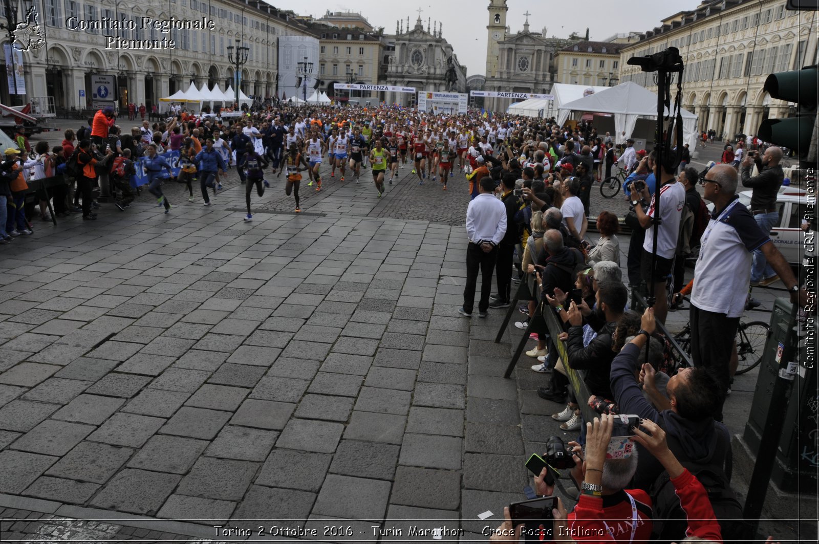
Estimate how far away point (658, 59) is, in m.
3.86
